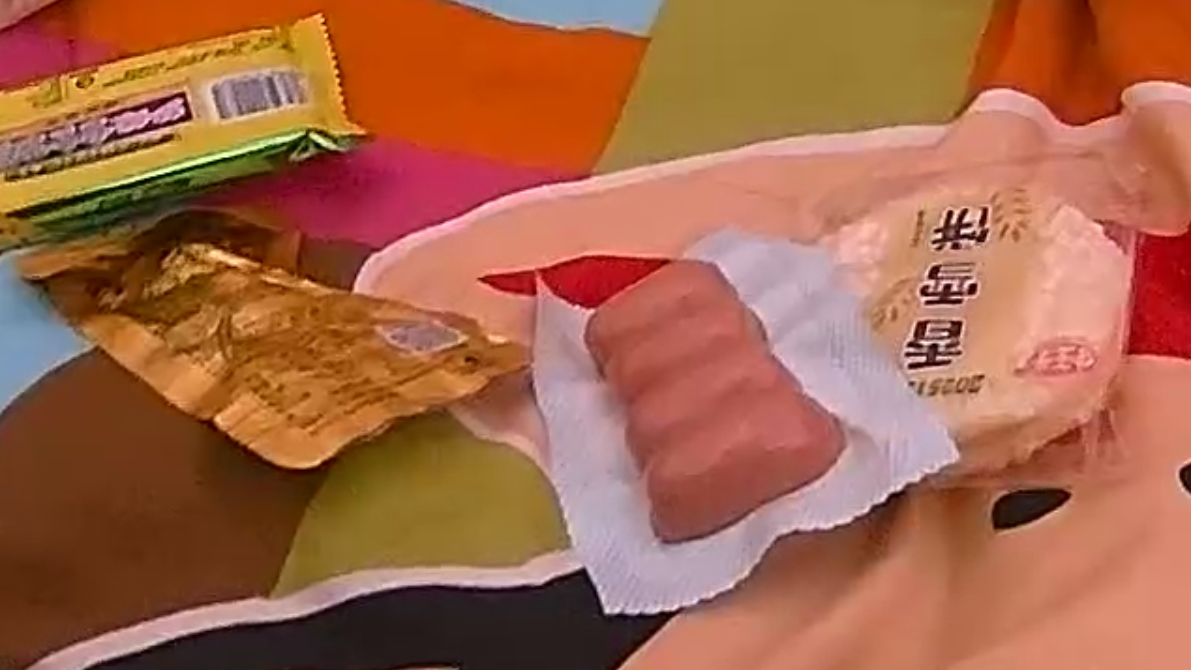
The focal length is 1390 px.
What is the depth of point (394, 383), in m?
0.242
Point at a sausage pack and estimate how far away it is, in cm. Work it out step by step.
Pixel: (704, 411)
Edges: (552, 482), (859, 316)
Size in the image = √((859 − 552)² + (482 − 316)²) = 349 px
Actual size ≈ 6.3 cm
Depth = focal length × actual size ÷ size in the image = 1390 × 6.3 ÷ 349 = 25.1 cm
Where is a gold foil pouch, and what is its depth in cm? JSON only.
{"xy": [282, 340], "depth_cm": 24.8}
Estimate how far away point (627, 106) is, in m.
0.329
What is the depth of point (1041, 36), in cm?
32.9
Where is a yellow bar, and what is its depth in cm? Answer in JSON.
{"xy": [132, 139], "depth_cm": 29.0}
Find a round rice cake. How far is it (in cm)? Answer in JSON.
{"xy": [987, 308], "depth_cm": 25.0}
